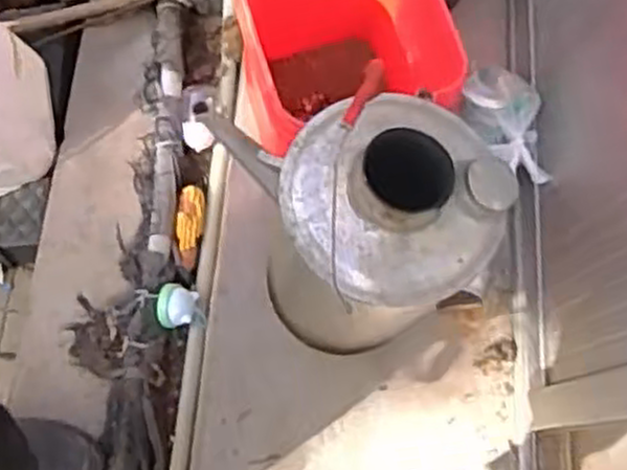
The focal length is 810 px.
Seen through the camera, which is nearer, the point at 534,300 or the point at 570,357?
the point at 570,357

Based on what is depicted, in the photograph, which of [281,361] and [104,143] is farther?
[104,143]

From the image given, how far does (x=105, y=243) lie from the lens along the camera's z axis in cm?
131.1

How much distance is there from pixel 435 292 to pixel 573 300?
31.1 centimetres

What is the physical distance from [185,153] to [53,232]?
0.26 m

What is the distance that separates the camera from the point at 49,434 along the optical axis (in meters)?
1.22

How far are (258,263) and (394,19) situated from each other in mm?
387

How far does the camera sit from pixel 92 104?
1377mm

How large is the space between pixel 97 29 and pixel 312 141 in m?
0.75

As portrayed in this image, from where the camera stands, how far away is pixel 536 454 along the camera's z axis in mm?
1122

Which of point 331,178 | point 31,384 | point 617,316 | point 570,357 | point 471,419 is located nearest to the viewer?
point 331,178

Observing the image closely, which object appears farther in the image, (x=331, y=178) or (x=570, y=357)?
(x=570, y=357)

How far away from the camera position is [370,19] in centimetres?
113.3

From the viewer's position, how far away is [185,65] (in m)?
1.37

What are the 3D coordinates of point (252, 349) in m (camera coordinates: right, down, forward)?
(-0.088, 0.158, 1.150)

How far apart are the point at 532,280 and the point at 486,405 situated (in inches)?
7.02

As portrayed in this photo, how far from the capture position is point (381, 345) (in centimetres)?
114.9

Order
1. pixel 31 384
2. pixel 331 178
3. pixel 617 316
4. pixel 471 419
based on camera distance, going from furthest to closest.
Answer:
pixel 31 384 > pixel 471 419 > pixel 617 316 > pixel 331 178

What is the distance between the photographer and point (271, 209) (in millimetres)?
1137

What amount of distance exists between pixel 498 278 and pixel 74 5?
865 millimetres

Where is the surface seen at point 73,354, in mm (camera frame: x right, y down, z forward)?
(-376, 187, 1254)

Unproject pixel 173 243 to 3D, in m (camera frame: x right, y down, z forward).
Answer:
(-0.227, 0.013, 1.293)

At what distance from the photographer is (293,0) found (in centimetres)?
108.3
